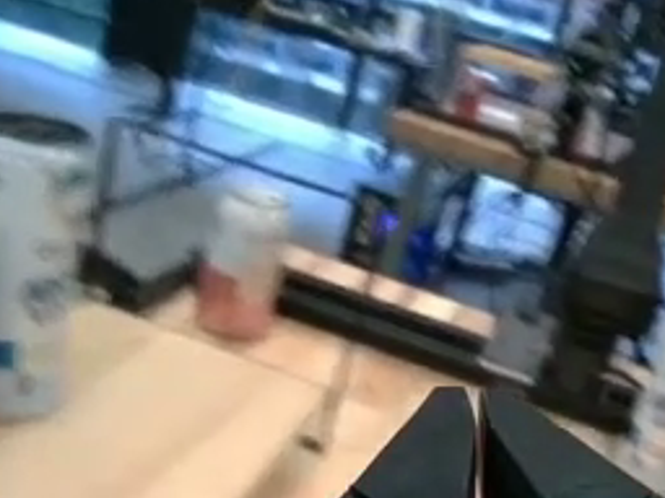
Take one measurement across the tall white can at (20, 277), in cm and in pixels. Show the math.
Real size ≈ 16.3 cm
Opposite edges: (8, 421), (34, 116)
Size in the image = sqrt((34 - 8)^2 + (421 - 116)^2) = 306 px
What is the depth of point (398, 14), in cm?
435.7
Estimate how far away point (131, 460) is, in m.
0.45
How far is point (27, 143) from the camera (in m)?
0.40
